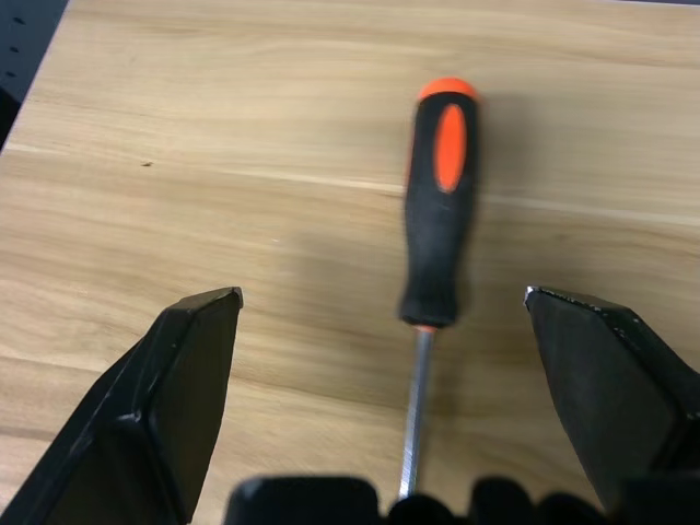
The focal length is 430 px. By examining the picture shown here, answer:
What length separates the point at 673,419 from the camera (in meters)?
0.060

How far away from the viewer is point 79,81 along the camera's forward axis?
20.1 cm

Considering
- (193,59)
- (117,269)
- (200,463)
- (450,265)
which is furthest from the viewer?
(193,59)

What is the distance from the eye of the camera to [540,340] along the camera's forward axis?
9.8cm

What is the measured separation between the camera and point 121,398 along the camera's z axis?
62 mm

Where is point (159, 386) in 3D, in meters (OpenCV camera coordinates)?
(-0.028, 0.018, 0.063)

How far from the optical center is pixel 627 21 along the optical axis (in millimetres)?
177

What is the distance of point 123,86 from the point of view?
7.74 inches

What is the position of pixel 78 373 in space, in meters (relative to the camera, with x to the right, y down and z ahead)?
(-0.100, 0.040, 0.157)

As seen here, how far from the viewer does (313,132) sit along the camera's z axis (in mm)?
176

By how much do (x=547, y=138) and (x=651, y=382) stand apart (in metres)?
0.125

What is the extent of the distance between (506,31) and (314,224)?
118 millimetres

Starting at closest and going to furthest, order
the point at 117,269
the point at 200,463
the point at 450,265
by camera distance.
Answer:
the point at 200,463, the point at 450,265, the point at 117,269

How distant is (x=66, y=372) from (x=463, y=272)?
149mm

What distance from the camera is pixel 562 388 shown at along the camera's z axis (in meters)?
0.087

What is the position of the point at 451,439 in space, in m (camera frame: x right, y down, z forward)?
(0.032, 0.055, 0.136)

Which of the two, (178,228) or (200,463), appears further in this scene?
(178,228)

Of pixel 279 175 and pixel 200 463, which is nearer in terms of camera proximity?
pixel 200 463

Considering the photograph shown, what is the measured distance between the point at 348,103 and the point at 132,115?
0.097 metres

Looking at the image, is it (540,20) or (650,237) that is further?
(540,20)

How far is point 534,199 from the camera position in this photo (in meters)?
0.158

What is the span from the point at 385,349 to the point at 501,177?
78 mm

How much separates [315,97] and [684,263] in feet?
0.495
